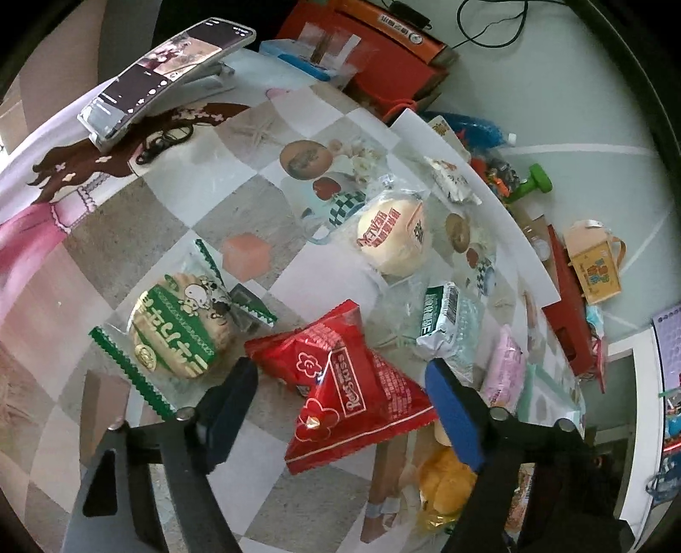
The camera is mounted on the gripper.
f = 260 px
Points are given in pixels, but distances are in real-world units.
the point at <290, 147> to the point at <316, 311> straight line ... 0.137 m
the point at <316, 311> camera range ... 0.157 m
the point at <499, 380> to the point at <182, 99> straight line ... 0.382 m
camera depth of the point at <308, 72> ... 0.274 m
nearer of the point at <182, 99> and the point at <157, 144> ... The point at <157, 144>
